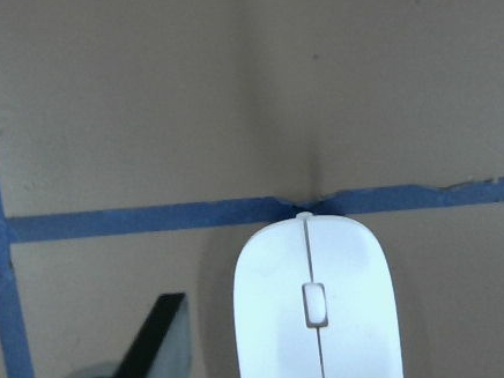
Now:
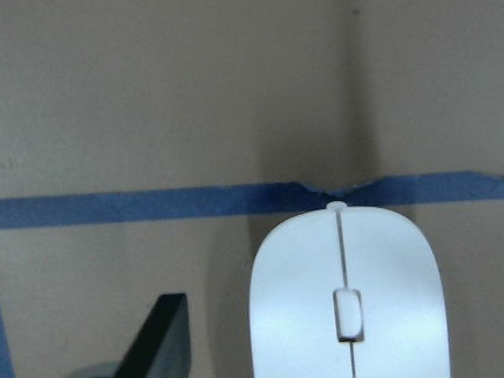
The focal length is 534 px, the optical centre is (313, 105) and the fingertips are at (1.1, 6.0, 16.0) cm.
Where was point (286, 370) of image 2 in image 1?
[264, 353]
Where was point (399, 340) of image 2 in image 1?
[357, 325]
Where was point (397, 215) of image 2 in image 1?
[354, 222]
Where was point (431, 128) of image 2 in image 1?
[380, 150]
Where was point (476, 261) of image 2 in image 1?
[422, 260]
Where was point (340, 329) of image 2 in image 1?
[308, 317]
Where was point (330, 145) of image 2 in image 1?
[297, 165]
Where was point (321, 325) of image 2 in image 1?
[293, 314]
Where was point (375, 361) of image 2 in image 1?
[338, 343]
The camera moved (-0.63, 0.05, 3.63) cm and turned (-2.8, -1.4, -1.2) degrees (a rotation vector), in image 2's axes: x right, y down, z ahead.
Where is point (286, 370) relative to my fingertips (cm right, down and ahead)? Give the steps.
Same point in image 1: (264, 353)
Lens distortion: small
Without the rotation = (264, 353) rotated by (2.8, 1.4, 1.2) degrees = (273, 321)
Disparity in y = 321 - 370 = -49 px
Pixels from centre = 321 - 105 = 216 px
Depth = (focal length * move down - pixels from centre * move ahead) / disparity = (534 * 0.05 - 216 * 3.63) / (-49) = (26.7 - 784.08) / (-49) = -757.38 / (-49) = 15.5 cm
Right of the camera = (x - centre x) * depth / focal length = (286 - 313) * 15.5 / 534 = -0.8 cm
Down from the camera = (y - centre y) * depth / focal length = (370 - 105) * 15.5 / 534 = 7.7 cm
From the fingertips = (right, down, depth) - fingertips = (-0.8, 7.7, 15.5) - (1.1, 6.0, 16.0) = (-1.9, 1.7, -0.5) cm
Between the fingers? maybe
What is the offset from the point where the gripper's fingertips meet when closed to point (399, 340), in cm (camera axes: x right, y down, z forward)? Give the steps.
Same point in image 1: (357, 325)
Lens distortion: small
Without the rotation = (357, 325) rotated by (2.8, 1.4, 1.2) degrees = (365, 296)
Disparity in y = 296 - 340 = -44 px
Pixels from centre = 296 - 105 = 191 px
Depth = (focal length * move down - pixels from centre * move ahead) / disparity = (534 * 0.05 - 191 * 3.63) / (-44) = (26.7 - 693.33) / (-44) = -666.63 / (-44) = 15.2 cm
Right of the camera = (x - centre x) * depth / focal length = (399 - 313) * 15.2 / 534 = 2.4 cm
Down from the camera = (y - centre y) * depth / focal length = (340 - 105) * 15.2 / 534 = 6.7 cm
From the fingertips = (right, down, depth) - fingertips = (2.4, 6.7, 15.2) - (1.1, 6.0, 16.0) = (1.3, 0.7, -0.8) cm
Between the fingers? yes
